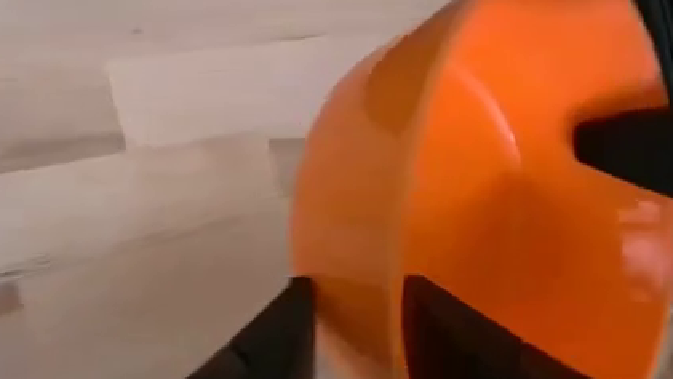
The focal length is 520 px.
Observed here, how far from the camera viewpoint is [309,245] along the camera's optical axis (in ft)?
0.349

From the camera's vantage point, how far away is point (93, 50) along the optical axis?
0.768 feet

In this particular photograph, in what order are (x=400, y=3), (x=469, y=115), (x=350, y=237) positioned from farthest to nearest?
(x=400, y=3) > (x=469, y=115) > (x=350, y=237)

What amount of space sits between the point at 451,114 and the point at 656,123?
5.7cm

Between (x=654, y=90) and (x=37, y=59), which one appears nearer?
(x=654, y=90)

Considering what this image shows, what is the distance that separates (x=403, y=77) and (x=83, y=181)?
18.0 cm

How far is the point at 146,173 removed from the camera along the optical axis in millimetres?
240

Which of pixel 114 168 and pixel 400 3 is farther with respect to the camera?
pixel 400 3

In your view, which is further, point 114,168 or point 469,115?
point 114,168

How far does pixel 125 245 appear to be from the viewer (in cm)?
23.1

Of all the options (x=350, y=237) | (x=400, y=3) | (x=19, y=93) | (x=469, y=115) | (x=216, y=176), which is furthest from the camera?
(x=400, y=3)

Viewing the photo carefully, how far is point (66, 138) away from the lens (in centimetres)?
22.4

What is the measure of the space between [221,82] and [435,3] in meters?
0.160

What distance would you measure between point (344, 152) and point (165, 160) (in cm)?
16.6

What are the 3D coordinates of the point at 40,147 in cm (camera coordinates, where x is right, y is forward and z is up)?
(-12.7, 21.8, 1.8)

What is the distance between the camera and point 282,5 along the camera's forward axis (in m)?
0.287

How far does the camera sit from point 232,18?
271 millimetres

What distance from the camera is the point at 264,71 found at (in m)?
0.277

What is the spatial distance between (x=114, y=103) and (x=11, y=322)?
0.104 metres

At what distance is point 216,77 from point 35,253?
0.118 m

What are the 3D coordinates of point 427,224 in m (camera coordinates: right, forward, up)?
(0.025, 0.143, -0.010)

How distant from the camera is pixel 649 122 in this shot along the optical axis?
15.0cm

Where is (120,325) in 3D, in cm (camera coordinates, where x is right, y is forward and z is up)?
(-9.7, 22.6, -6.1)
